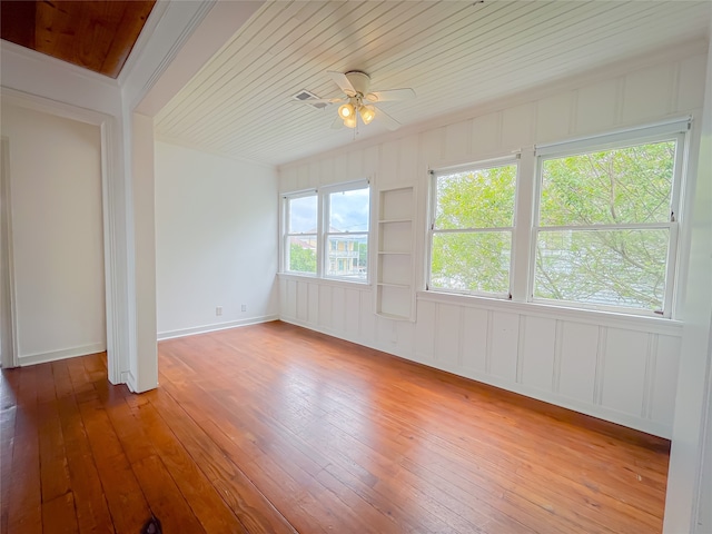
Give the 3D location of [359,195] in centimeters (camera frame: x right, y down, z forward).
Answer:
(5, -101, 417)

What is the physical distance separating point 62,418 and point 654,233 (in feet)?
15.2

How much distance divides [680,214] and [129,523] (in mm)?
3791

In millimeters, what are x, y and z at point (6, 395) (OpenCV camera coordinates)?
(-2979, 1094, 2521)

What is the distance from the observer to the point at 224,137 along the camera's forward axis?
3.89 metres

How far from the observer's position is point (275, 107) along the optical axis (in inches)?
118

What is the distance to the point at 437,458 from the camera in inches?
74.7

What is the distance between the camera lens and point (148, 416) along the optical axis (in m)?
2.28

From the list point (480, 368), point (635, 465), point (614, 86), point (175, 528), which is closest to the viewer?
point (175, 528)

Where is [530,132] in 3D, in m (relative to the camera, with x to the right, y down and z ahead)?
(1.58, -1.22, 2.69)

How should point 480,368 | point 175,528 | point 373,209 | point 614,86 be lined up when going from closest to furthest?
point 175,528 < point 614,86 < point 480,368 < point 373,209

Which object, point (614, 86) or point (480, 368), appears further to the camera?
point (480, 368)

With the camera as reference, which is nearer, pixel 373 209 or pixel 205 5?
pixel 205 5

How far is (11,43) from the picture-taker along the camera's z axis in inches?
82.5

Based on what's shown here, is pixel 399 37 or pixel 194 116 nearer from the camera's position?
pixel 399 37

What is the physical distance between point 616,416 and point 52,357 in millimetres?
5552

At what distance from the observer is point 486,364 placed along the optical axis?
2.99 metres

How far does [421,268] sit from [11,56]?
381cm

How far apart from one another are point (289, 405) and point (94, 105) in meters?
3.02

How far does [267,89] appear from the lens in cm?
267

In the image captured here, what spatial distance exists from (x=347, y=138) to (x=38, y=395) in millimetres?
4052

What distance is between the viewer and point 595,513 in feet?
5.02

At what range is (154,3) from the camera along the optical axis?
177 centimetres
